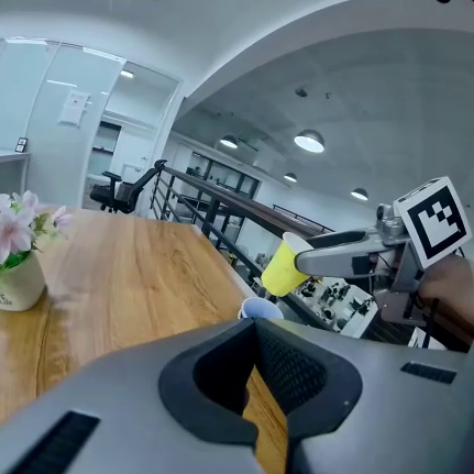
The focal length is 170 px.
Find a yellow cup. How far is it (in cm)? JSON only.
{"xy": [282, 267], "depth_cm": 21.3}
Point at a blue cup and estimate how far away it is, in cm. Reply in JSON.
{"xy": [258, 309], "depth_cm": 29.4}
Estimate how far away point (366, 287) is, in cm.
17.8
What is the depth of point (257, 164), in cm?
546.7
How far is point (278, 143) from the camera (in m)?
5.099
